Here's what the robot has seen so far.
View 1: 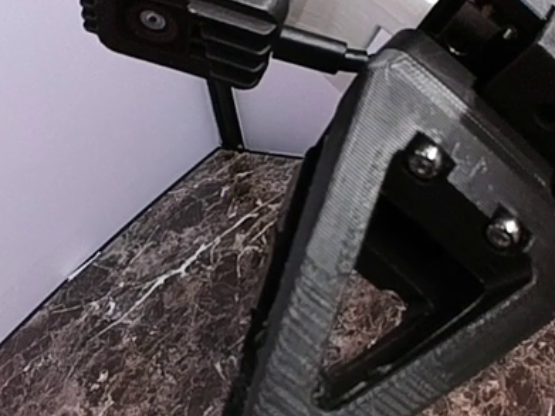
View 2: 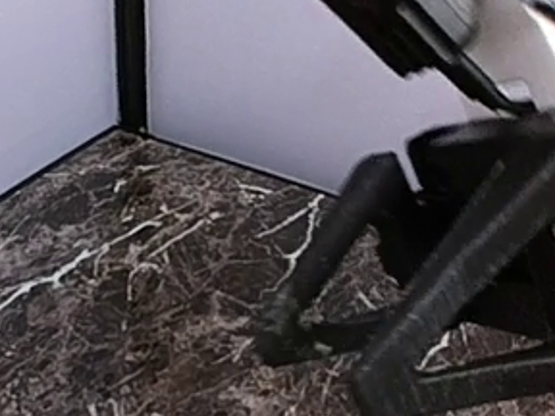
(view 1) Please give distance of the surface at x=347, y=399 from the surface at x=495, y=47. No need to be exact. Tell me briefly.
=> approx 75 mm
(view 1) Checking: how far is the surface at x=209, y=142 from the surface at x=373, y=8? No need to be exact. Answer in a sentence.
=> I get 784 mm.
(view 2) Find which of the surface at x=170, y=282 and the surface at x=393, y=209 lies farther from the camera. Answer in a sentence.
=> It's the surface at x=170, y=282.
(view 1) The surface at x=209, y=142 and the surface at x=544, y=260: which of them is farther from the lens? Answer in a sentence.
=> The surface at x=209, y=142 is further away.
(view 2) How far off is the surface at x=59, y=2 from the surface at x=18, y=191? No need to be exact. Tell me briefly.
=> Around 232 mm.
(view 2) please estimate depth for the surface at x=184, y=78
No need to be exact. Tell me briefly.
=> 874 mm from the camera.
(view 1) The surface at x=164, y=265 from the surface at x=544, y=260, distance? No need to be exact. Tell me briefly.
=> Just about 561 mm.
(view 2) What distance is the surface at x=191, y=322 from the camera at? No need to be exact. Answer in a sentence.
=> The depth is 560 mm.
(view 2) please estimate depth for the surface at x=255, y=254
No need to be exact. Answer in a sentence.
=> Its depth is about 649 mm.
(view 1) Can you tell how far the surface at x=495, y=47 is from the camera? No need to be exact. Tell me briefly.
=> 89 mm or so.
